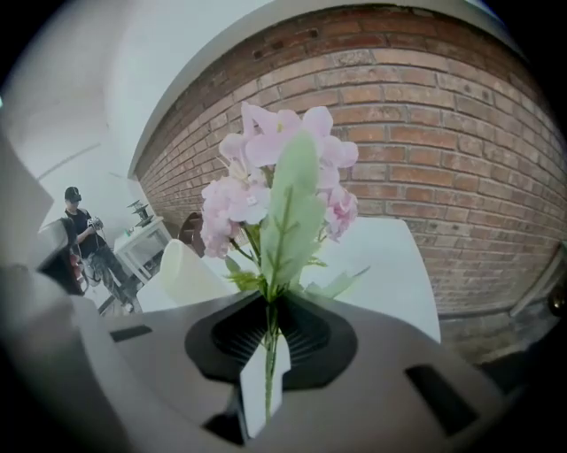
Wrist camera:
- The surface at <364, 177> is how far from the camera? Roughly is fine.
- 14 in
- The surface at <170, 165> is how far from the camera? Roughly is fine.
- 30 in
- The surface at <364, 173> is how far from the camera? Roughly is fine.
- 14 in
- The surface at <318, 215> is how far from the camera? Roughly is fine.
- 3 in
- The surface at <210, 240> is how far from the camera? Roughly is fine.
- 4 in
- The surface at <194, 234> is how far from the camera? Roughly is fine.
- 16 in
